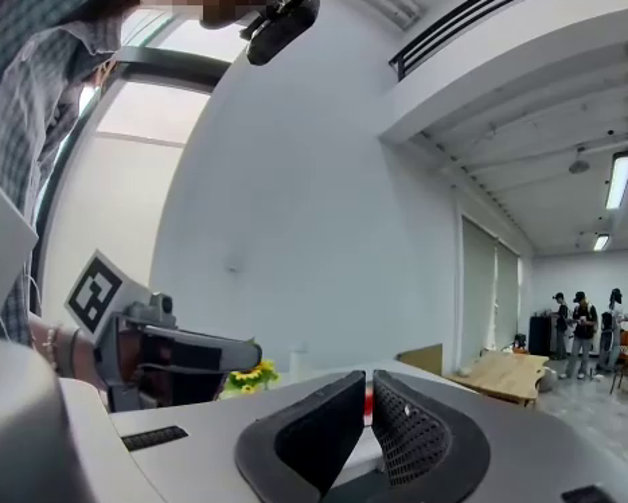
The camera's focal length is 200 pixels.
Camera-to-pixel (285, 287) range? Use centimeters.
106.2 cm
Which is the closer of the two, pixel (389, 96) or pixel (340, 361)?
pixel (340, 361)
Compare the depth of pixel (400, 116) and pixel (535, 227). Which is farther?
pixel (535, 227)
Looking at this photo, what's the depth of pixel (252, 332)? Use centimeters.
95.9 cm
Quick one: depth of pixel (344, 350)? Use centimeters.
111.9 cm
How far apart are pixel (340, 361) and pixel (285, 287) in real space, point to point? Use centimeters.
54.5 cm
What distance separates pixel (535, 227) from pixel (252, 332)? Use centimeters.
451.8 cm
